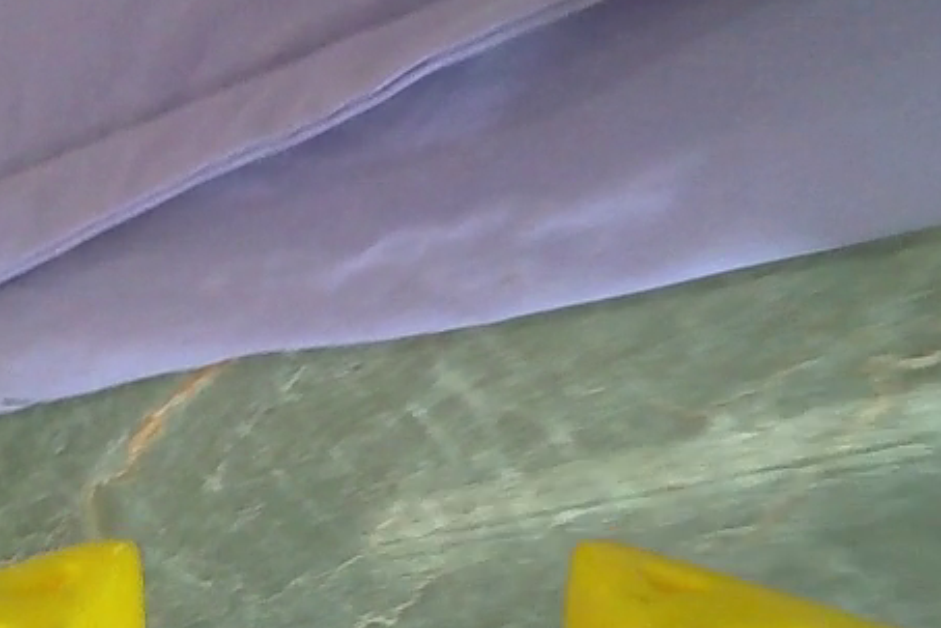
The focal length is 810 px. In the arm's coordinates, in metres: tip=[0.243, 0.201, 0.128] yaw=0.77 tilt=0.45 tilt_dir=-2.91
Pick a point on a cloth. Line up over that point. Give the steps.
Cloth: at (34, 54)
Spot straight below the gripper: (531, 328)
Error right in the image ~ -0.139 m
Error up in the image ~ 0.065 m
Image right, in the arm's axes = (cos(yaw), sin(yaw)) = (cos(0.77), sin(0.77)) = (0.718, 0.696)
Image up, in the arm's axes = (-sin(yaw), cos(yaw)) = (-0.696, 0.718)
Move = error right * image right + error up * image up = -0.139 * (0.718, 0.696) + 0.065 * (-0.696, 0.718) = (-0.145, -0.050) m
Goal = tip + move = (0.243, 0.201) + (-0.145, -0.050) = (0.098, 0.151) m
Length of the move = sqrt((-0.145)**2 + (-0.050)**2) = 0.153 m
Lined up already (within 0.02 m)? 0.153 >= 0.02, so no
